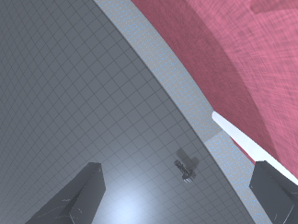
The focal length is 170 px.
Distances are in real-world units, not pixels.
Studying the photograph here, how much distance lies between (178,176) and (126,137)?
0.307 feet

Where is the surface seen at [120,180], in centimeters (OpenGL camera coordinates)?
(-4.4, -10.1, -24.1)

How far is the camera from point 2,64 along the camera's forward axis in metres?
0.222

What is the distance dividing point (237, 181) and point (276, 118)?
119.6 centimetres

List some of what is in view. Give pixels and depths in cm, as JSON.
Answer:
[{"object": "bolt", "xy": [187, 174], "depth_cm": 21.6}]

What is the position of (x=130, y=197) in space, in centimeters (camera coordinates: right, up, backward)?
(-3.2, -13.5, -24.7)

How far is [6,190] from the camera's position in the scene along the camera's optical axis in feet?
0.939

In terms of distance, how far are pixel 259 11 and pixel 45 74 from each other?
294 mm

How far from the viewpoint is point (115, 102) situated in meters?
0.218

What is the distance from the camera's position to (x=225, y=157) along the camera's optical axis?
1177mm

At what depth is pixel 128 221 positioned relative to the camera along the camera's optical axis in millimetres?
260

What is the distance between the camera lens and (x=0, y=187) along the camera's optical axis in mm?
289

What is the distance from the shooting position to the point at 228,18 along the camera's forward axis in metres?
0.226

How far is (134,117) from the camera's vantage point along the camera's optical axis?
0.720 feet
